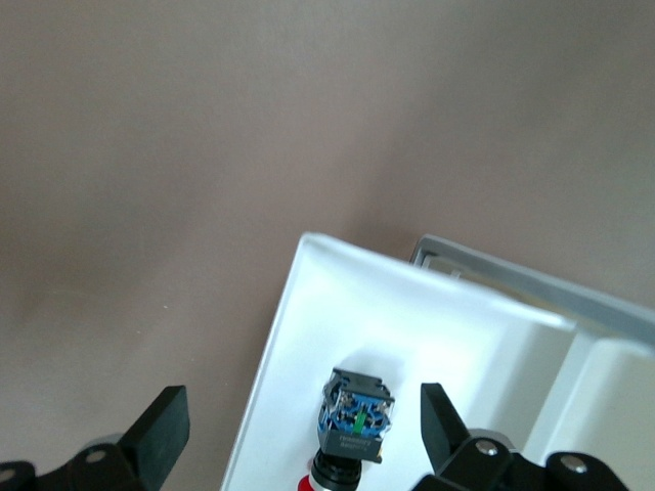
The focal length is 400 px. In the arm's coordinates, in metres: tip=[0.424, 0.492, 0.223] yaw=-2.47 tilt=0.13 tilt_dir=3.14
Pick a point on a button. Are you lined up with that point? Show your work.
Button: pixel (354, 430)
Where the gripper would land: (298, 330)
Error right in the picture ≈ 0.030 m
Error up in the picture ≈ -0.053 m
Picture right, in the arm's axes = (cos(yaw), sin(yaw)) = (cos(-2.47), sin(-2.47)) = (-0.783, -0.622)
Picture up, in the arm's axes = (-sin(yaw), cos(yaw)) = (0.622, -0.783)
Move = error right × picture right + error up × picture up = 0.030 × (-0.783, -0.622) + (-0.053) × (0.622, -0.783) = (-0.056, 0.023) m
New position = tip + move = (0.424, 0.492) + (-0.056, 0.023) = (0.368, 0.515) m
Length of the move = √((-0.056)² + 0.023²) = 0.061 m
Lined up (within 0.02 m)? 0.061 ≥ 0.02, so no
